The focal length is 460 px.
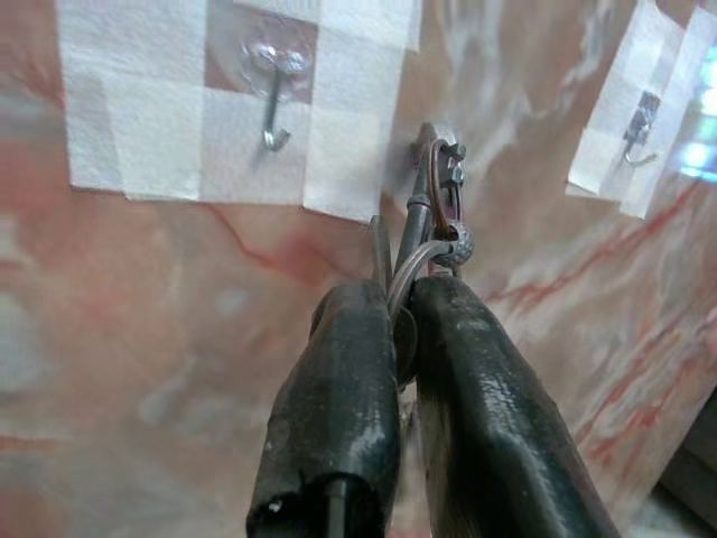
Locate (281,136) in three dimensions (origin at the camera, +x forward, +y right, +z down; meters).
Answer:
(0.147, -0.023, -0.041)

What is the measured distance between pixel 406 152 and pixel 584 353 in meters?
0.238

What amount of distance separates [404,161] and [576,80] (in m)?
0.100

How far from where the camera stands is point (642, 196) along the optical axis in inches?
10.65

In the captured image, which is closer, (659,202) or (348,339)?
(348,339)

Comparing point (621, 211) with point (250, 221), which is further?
point (621, 211)

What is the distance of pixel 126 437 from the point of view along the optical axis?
162mm

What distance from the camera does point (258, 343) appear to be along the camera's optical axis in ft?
0.571

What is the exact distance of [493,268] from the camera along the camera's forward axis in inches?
9.01

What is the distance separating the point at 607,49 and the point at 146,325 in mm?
231

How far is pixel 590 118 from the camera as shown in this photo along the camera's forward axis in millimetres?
220

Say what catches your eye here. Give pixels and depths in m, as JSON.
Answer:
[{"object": "small metal hook", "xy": [273, 94], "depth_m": 0.141}]

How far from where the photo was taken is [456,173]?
0.452 ft

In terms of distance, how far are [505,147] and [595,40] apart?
64 mm

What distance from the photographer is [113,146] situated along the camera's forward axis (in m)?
0.126

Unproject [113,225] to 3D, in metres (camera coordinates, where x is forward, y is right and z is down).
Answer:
(0.134, -0.071, -0.011)

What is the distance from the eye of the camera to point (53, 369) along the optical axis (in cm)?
14.1

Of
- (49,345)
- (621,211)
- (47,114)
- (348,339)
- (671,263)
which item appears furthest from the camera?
(671,263)
